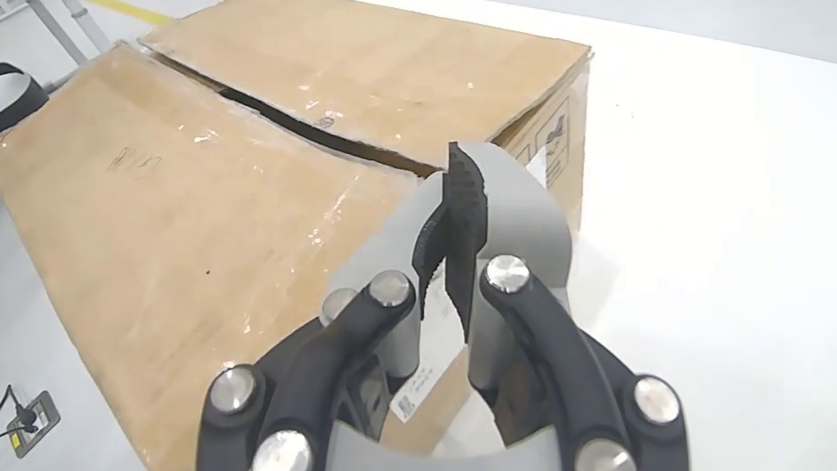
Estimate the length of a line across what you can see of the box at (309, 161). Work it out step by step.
Physical size ≈ 23.6 cm
Edges: (68, 334), (496, 29)
Apparent size = √((496 − 68)² + (334 − 29)²) = 526 px
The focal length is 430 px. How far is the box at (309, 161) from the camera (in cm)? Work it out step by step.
Depth = focal length × physical size / apparent size = 430 × 23.6 / 526 = 19.3 cm
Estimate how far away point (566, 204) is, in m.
0.264
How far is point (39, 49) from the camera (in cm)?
245.4
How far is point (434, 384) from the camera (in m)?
0.211
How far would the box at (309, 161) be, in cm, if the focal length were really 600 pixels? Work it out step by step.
Depth = focal length × physical size / apparent size = 600 × 23.6 / 526 = 26.9 cm
